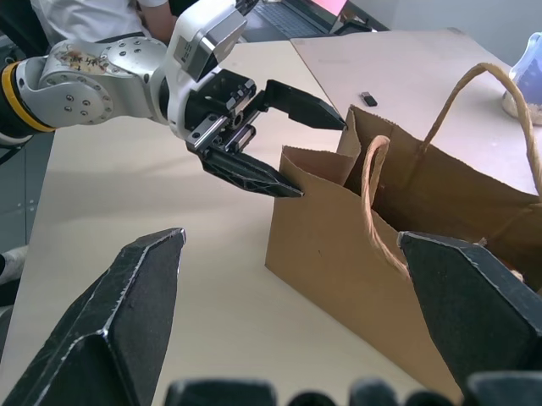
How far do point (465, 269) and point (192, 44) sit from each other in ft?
0.62

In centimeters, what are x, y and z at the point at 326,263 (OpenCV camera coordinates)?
(4.4, 4.5, 24.5)

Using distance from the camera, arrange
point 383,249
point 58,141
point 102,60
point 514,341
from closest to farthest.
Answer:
point 514,341 → point 383,249 → point 102,60 → point 58,141

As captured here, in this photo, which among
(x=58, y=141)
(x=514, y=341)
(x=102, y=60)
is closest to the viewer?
(x=514, y=341)

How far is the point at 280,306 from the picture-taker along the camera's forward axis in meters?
0.29

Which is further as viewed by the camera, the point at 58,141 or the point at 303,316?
the point at 58,141

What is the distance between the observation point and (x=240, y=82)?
254 mm

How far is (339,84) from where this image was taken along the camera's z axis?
1.770 ft

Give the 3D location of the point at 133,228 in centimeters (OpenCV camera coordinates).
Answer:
(-13.3, 2.6, 33.2)

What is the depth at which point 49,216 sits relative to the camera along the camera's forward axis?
340mm

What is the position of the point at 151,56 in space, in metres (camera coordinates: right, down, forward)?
(-0.088, -0.113, 0.253)

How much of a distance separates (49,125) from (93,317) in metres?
0.28

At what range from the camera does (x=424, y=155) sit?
0.779 feet

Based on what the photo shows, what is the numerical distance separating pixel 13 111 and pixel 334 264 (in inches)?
10.97

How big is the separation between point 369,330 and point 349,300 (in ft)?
0.10

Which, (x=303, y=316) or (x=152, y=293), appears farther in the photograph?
(x=303, y=316)

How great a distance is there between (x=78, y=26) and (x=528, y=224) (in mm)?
1021

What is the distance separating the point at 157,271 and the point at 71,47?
0.26 m

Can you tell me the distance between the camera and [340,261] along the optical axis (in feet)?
0.76

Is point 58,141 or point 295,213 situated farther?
point 58,141

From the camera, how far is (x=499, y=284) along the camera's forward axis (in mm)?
65

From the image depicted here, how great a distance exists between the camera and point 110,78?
247 millimetres

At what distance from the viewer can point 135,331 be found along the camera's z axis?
6.5 centimetres
